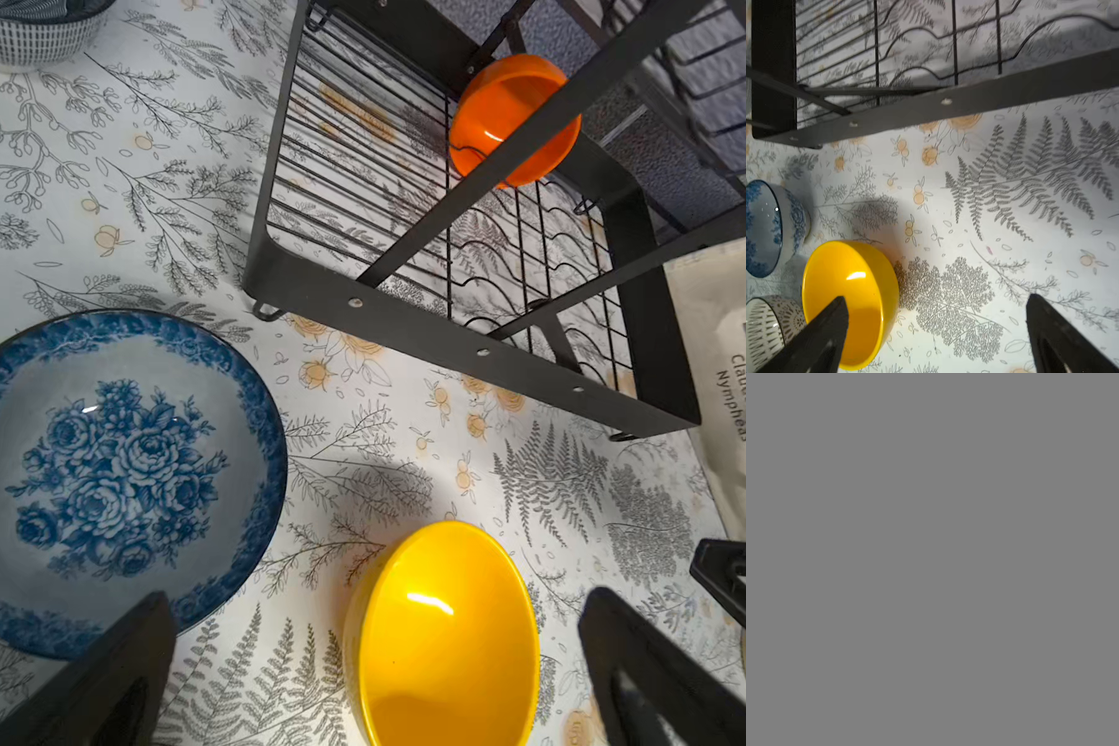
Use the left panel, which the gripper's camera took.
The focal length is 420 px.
Give me the depth of the blue-and-white floral bowl located at (98, 476). Reply in plain English.
Answer: The blue-and-white floral bowl located at (98, 476) sits about 0.187 meters away.
how far away is pixel (6, 275) from the camera in this shot
Reply in plain English.
Answer: Close to 0.199 meters.
From where the camera stands, is pixel (654, 706) or pixel (192, 694) closer? Reply in plain English.
Answer: Should be pixel (654, 706).
0.36 meters: is pixel (201, 616) farther than that from the camera? True or false?
Answer: False.
